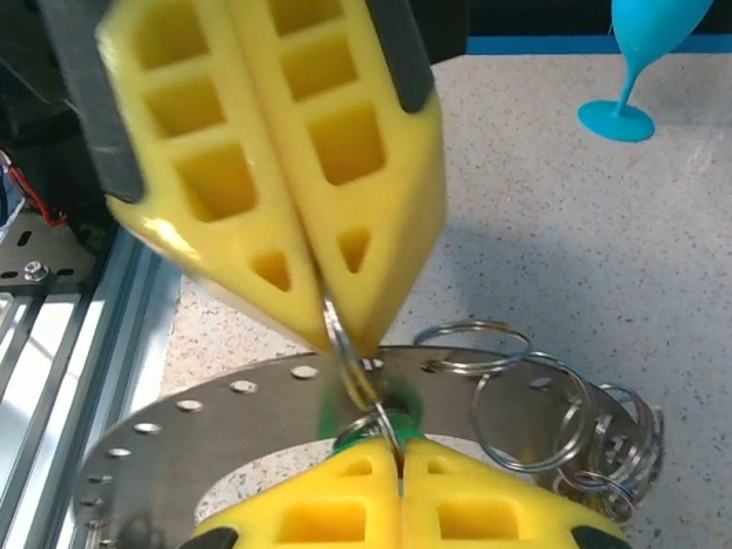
camera to pixel (103, 341) longer than camera to pixel (153, 87)?
Yep.
Please report the distance between the lens and pixel (383, 202).
7.8 cm.
is pixel (304, 19) more distant from the lens than pixel (728, 450)
Nope.
Tell me the distance between the camera and pixel (321, 369).
10.3 cm.
Tell me the distance between pixel (383, 202) and pixel (321, 369).
3.9 cm.
From the camera, how far is pixel (79, 87)?
8.1 cm.
